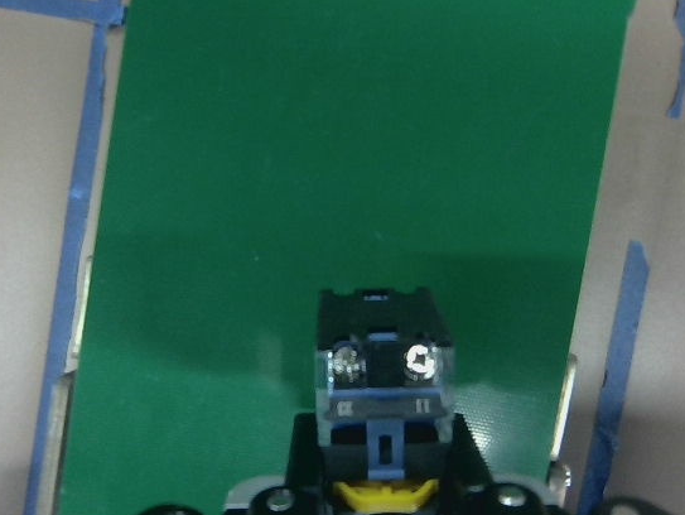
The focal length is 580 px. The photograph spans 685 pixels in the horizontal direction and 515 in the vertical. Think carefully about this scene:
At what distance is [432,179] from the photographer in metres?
0.189

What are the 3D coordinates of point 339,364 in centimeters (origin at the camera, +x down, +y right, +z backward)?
(2.4, -0.1, -13.4)

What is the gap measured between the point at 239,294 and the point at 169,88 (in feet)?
0.238

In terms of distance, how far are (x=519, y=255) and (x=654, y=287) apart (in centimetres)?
10.5

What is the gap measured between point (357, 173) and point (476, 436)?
0.094 metres

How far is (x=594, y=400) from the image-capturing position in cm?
26.1

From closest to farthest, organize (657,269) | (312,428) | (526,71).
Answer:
1. (312,428)
2. (526,71)
3. (657,269)

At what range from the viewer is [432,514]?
0.136 metres

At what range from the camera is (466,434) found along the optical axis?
14.6 cm

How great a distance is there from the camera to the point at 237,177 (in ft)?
0.632

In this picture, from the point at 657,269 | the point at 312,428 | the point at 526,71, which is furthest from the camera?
the point at 657,269

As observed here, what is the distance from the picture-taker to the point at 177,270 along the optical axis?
0.195 meters

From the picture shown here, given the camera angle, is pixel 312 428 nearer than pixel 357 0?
Yes

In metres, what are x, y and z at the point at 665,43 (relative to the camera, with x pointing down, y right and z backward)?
(-0.092, 0.139, -0.250)

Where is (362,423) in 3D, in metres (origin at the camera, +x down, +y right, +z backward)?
(0.038, 0.005, -0.136)

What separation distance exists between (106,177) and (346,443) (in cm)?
12.2

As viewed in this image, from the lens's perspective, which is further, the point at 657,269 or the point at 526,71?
the point at 657,269

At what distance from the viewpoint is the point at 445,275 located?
0.623 feet

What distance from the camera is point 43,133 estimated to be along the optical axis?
26.8cm

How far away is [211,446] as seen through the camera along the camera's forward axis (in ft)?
0.647

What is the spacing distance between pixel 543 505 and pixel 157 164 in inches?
5.94

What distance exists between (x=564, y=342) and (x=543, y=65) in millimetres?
89
